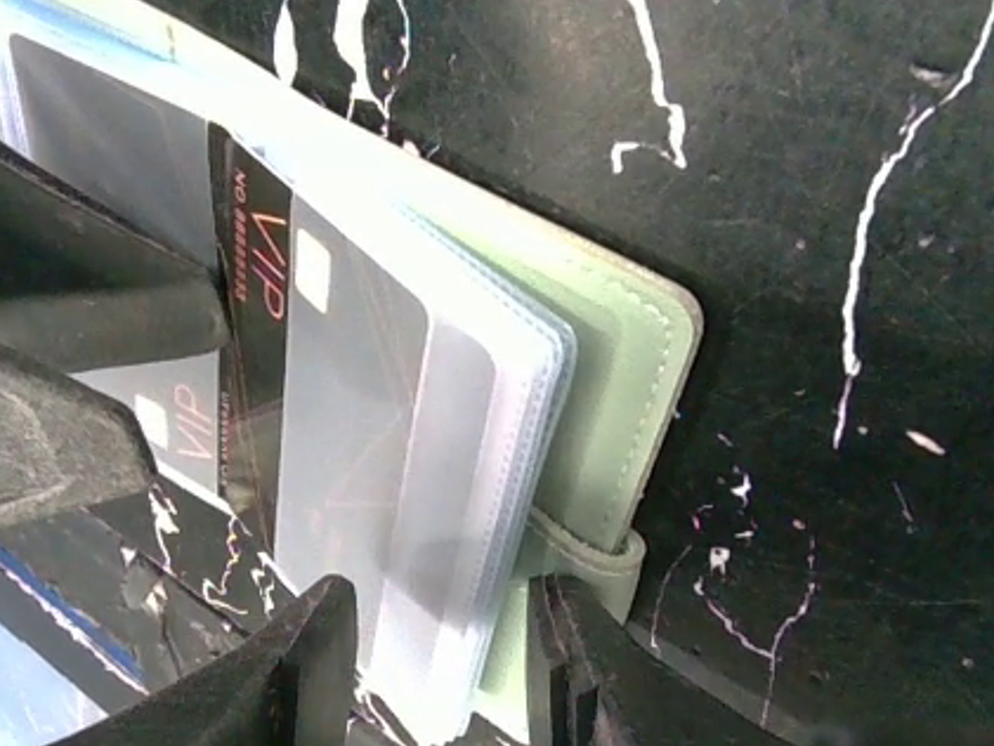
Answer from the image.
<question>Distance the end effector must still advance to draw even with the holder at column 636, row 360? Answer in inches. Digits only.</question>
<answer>0.3</answer>
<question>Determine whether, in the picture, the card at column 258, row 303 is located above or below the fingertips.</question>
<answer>above</answer>
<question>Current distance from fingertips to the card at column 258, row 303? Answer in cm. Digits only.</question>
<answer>5.8</answer>
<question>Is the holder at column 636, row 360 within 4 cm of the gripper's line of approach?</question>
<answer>nope</answer>
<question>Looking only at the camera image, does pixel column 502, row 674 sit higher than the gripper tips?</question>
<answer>nope</answer>
